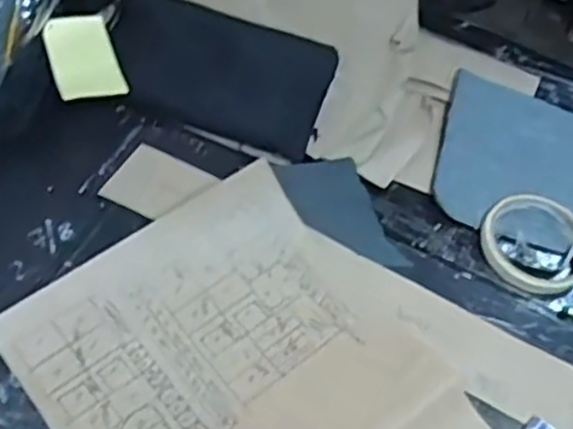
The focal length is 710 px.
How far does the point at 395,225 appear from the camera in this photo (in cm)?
59.7

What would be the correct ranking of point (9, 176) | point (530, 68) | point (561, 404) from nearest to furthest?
point (561, 404), point (9, 176), point (530, 68)

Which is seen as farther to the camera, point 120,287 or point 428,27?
point 428,27

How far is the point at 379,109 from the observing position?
0.66 metres

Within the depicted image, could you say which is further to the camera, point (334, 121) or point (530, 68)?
point (530, 68)

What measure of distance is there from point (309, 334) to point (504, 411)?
0.473ft

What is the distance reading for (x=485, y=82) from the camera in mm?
686

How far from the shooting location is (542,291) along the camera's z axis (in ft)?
1.87

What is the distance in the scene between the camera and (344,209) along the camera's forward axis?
0.58m

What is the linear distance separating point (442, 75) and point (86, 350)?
0.41 m

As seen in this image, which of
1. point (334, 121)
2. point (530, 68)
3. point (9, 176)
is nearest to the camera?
point (9, 176)

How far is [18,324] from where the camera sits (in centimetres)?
47.7

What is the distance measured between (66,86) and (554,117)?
0.45 meters

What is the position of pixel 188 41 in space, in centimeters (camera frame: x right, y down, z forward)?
(-8.9, -15.6, 65.1)

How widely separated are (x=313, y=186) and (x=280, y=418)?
0.20 meters

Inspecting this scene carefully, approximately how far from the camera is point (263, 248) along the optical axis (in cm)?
53.0

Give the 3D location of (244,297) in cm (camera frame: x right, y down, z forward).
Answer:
(-3.1, 6.0, 51.4)

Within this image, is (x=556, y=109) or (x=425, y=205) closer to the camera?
(x=425, y=205)

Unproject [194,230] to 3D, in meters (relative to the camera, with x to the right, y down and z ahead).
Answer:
(-0.068, 0.012, 0.525)

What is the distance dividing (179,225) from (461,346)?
8.77 inches

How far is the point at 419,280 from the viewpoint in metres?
0.54

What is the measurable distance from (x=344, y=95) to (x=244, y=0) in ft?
0.49

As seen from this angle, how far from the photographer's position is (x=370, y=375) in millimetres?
489
